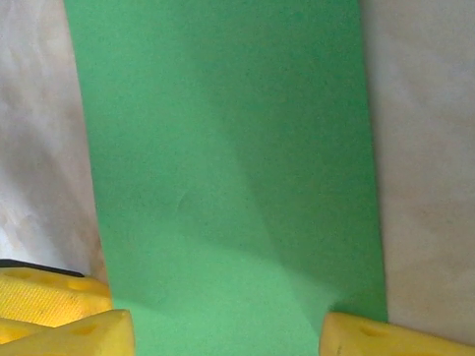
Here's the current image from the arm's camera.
<question>how far till the fingertips are even with the green sheet at (217, 50)
Measure in centimeters. Use a full sentence.</question>
<answer>Along where the gripper points, the separation between its tips and the green sheet at (217, 50) is 2.7 centimeters.</answer>
<question>teleop check: sideways distance from claw to the green sheet at (217, 50)? Measure in centimeters. Use a full sentence.</question>
<answer>For the fingers to line up with the green sheet at (217, 50), the hand should shift 0.4 centimeters left.</answer>
<question>Determine the vertical component, in the gripper camera image, of the green sheet at (217, 50)'s offset from the gripper's pointing line. Measure in centimeters. Use a full sentence.</question>
<answer>The vertical component of the green sheet at (217, 50)'s offset from the gripper axis, in the wrist image, is 6.1 centimeters up.</answer>
